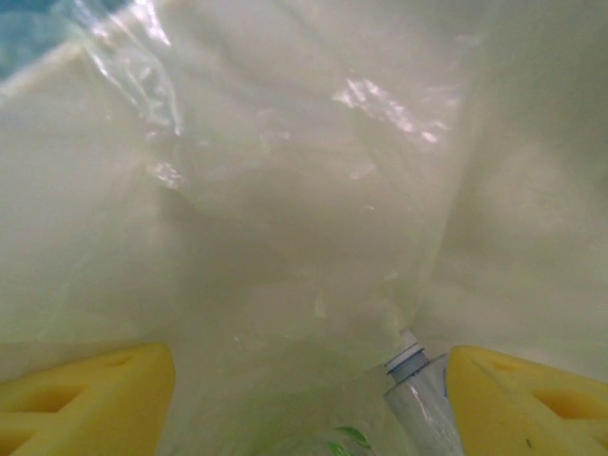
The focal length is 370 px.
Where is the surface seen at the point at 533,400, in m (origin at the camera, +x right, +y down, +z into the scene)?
(0.040, 0.030, 0.063)

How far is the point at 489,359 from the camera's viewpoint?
0.259ft

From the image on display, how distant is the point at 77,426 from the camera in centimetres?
5.8

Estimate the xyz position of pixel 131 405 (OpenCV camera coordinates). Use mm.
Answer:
(-35, 36, 74)

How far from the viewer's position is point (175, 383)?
98 millimetres

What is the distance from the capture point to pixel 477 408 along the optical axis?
0.256 feet

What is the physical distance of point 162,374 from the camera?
0.09 m

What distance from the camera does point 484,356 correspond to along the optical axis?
8.1cm

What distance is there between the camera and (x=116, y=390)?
0.07m

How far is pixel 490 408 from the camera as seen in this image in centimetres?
7.2

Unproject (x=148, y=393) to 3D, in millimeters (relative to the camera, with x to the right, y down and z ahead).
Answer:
(-35, 37, 82)

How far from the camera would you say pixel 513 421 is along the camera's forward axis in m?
0.06

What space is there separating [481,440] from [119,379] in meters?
0.07

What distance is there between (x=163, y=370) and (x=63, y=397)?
0.073 feet
